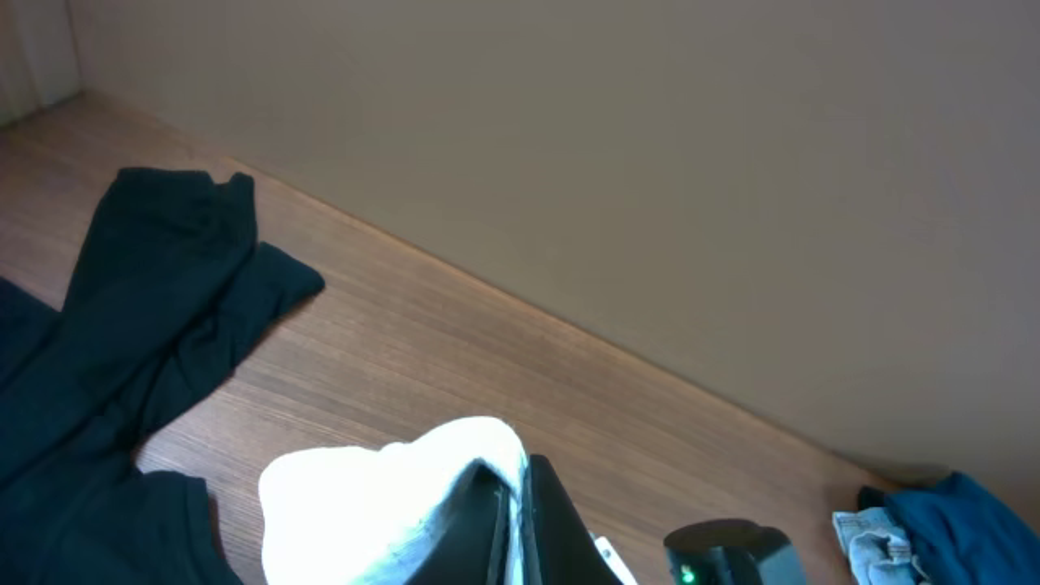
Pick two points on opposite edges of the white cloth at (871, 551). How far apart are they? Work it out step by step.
Physical span: about 6.8 cm
Opposite edges: (851, 561), (906, 536)
Apparent span = sqrt((906 - 851)^2 + (561 - 536)^2) = 60 px
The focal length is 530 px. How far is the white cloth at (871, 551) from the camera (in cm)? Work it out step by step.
Depth = focal length * physical span / apparent span = 530 * 6.8 / 60 = 60.1 cm
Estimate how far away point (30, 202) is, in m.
0.516
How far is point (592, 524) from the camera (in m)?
0.540
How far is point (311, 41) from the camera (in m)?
0.516
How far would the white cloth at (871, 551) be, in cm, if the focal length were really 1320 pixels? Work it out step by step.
Depth = focal length * physical span / apparent span = 1320 * 6.8 / 60 = 149.6 cm
